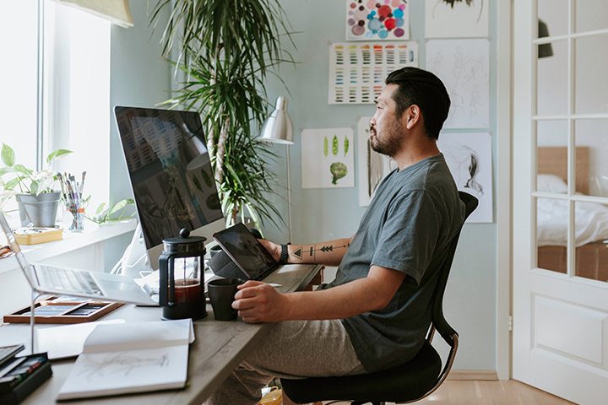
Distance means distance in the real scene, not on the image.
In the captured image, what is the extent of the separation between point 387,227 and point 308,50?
187cm

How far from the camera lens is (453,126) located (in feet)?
8.80

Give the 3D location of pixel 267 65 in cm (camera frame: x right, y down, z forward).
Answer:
(-21, -79, 262)

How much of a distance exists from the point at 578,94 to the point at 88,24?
249cm

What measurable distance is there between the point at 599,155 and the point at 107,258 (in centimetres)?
252

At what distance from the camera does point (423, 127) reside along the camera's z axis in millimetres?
1407

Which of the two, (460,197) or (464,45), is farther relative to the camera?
(464,45)

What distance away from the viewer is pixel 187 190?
138 cm

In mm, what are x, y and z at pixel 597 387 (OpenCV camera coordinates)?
(1476, 932, 2287)

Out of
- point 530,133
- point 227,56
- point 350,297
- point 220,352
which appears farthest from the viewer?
point 530,133

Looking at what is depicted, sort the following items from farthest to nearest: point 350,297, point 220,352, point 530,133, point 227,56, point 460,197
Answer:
point 530,133
point 227,56
point 460,197
point 350,297
point 220,352

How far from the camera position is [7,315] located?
1007 mm

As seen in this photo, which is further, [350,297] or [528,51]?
[528,51]

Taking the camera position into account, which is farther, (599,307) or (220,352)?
(599,307)

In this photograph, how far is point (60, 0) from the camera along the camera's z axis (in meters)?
1.72

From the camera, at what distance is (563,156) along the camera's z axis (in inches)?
96.2

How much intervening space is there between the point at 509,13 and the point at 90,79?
2.29 metres

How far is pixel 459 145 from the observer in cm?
269

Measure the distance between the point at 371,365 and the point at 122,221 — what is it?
4.92ft

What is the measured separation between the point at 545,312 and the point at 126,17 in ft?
8.56

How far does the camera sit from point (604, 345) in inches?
88.8

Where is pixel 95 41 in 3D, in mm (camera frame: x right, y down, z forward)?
(-991, -763, 2156)

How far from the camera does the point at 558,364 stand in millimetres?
2428
